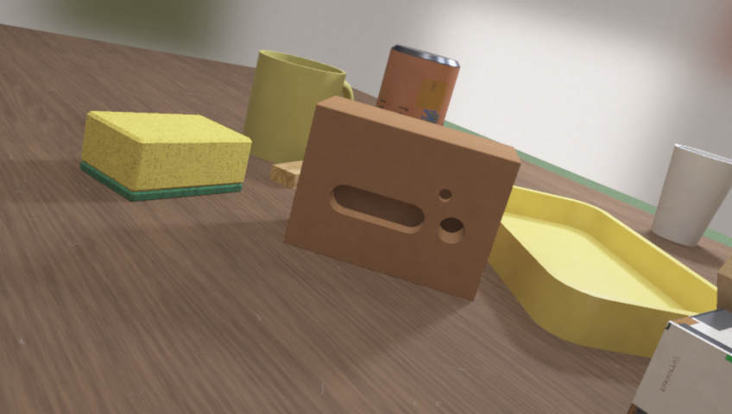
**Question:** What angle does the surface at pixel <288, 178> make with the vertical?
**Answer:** 1°

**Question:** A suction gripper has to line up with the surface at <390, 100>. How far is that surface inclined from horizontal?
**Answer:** 90°

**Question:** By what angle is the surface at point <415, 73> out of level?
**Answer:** 90°

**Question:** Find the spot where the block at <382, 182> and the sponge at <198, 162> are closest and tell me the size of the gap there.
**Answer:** 5.4 cm

